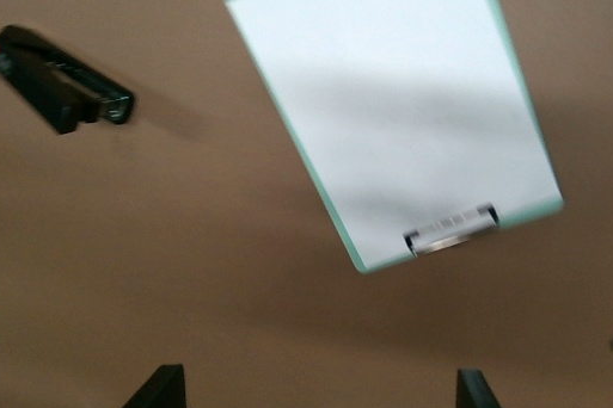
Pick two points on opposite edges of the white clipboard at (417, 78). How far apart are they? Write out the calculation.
Physical span ≈ 22.2 cm
Edges: (284, 121), (512, 48)
Span in the image = √((512 − 284)² + (121 − 48)²) = 239 px
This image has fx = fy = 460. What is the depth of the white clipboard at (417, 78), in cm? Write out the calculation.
Distance = focal length × physical span ÷ span in the image = 460 × 22.2 ÷ 239 = 42.7 cm
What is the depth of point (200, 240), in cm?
52.8
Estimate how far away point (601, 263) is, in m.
0.463
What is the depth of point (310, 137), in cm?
46.3
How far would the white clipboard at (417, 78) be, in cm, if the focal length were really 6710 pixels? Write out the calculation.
Distance = focal length × physical span ÷ span in the image = 6710 × 22.2 ÷ 239 = 623.3 cm
